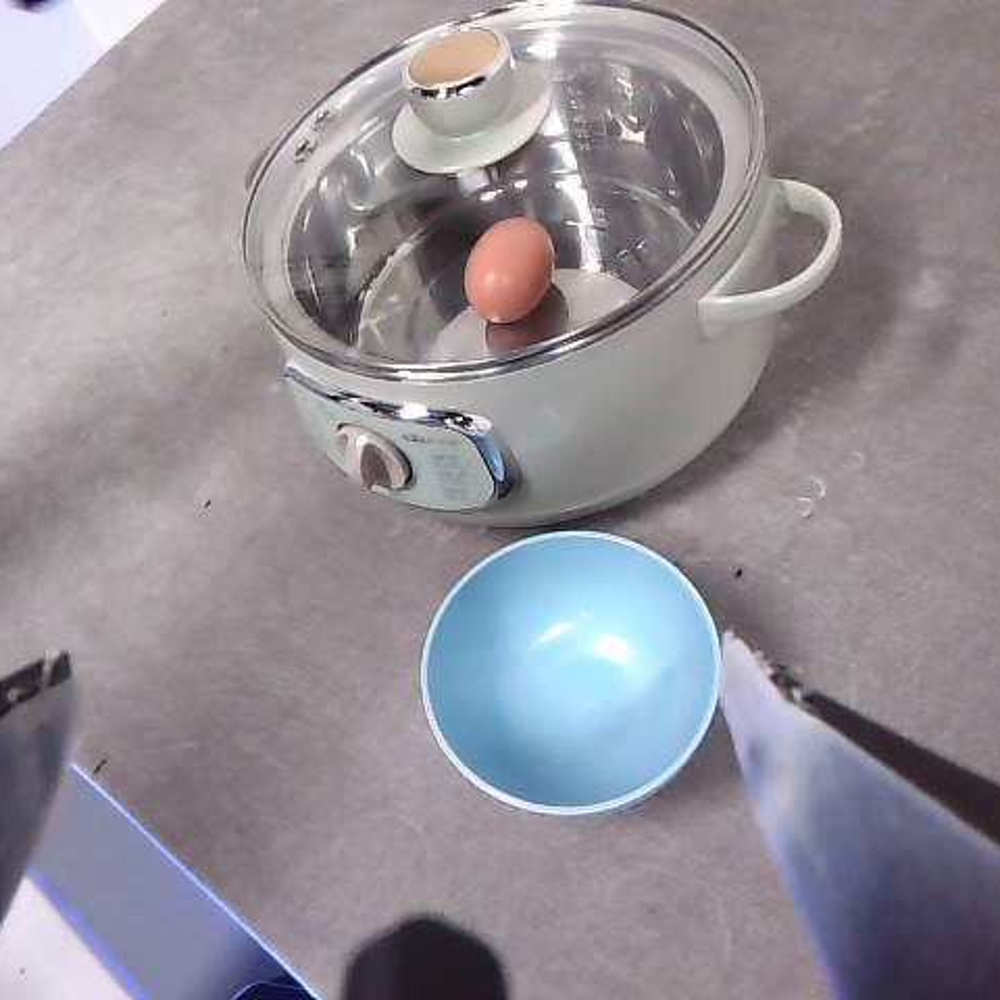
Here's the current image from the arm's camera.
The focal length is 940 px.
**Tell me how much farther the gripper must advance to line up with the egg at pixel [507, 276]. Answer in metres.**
Around 0.354 metres.

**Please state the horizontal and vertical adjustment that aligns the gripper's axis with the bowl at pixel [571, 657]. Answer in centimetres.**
7.4 centimetres to the right, 15.0 centimetres down.

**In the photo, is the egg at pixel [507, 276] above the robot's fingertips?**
Yes.

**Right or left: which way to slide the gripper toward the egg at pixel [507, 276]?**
Right.

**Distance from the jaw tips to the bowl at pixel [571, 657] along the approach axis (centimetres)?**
Around 25.5 centimetres.

